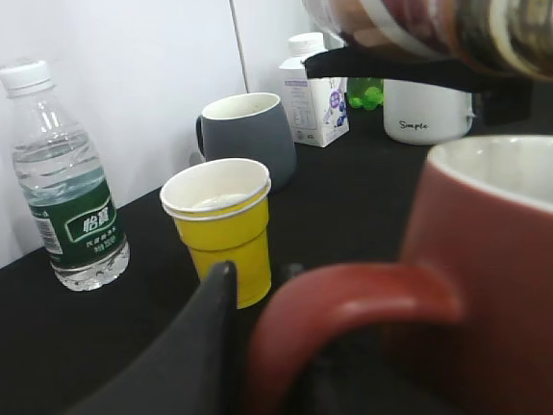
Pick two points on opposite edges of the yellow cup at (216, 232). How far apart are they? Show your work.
Real span ~ 5.8 cm
Edges: (178, 232), (267, 233)
Span in pixels = sqrt((267 - 178)**2 + (233 - 232)**2) = 89 px
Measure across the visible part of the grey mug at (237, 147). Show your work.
Real span ~ 9.2 cm
Edges: (203, 157), (290, 133)
Span in pixels = sqrt((290 - 203)**2 + (157 - 133)**2) = 90 px
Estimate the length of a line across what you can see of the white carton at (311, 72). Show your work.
Real span ~ 13.2 cm
Edges: (306, 32), (323, 147)
Span in pixels = sqrt((323 - 306)**2 + (147 - 32)**2) = 116 px
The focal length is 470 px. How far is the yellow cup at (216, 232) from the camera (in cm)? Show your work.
Depth = focal length * real span / span in pixels = 470 * 5.8 / 89 = 30.6 cm
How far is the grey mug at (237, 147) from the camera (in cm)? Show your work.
Depth = focal length * real span / span in pixels = 470 * 9.2 / 90 = 48.0 cm
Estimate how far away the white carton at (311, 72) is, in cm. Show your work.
Depth = focal length * real span / span in pixels = 470 * 13.2 / 116 = 53.5 cm
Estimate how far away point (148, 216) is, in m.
0.465
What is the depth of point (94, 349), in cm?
30.7
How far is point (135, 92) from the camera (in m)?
0.489
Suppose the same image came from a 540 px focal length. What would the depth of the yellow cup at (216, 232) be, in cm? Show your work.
Depth = focal length * real span / span in pixels = 540 * 5.8 / 89 = 35.2 cm
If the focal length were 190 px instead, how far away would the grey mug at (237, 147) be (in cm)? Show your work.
Depth = focal length * real span / span in pixels = 190 * 9.2 / 90 = 19.4 cm
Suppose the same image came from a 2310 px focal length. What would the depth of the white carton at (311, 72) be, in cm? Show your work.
Depth = focal length * real span / span in pixels = 2310 * 13.2 / 116 = 262.9 cm
